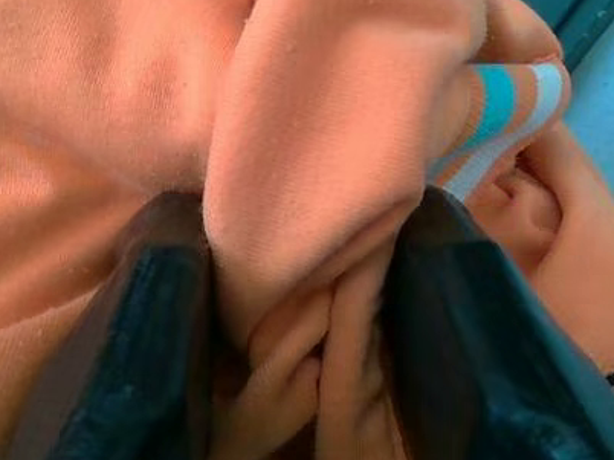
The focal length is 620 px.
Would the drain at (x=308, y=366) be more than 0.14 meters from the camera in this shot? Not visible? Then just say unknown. unknown
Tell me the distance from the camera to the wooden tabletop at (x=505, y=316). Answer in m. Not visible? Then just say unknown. unknown
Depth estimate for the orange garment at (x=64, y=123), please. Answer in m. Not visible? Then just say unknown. Close to 0.089 meters.
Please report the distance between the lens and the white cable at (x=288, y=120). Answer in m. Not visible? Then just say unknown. unknown
